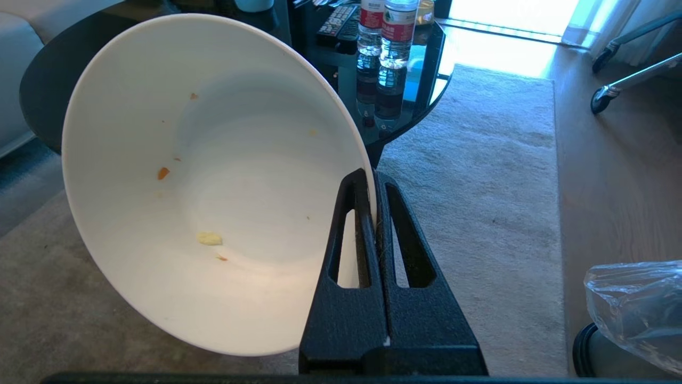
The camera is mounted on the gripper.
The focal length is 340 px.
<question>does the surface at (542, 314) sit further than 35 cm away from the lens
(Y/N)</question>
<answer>Y</answer>
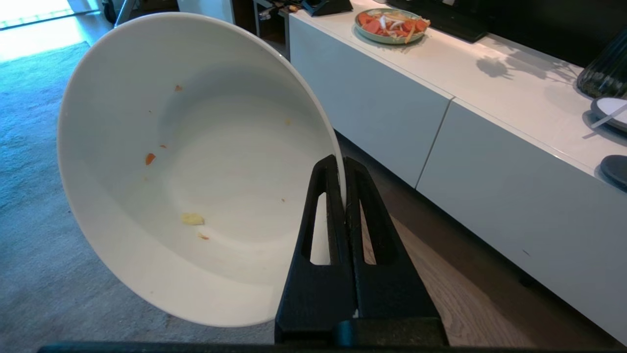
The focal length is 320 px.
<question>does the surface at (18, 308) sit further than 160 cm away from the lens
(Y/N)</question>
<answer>N</answer>
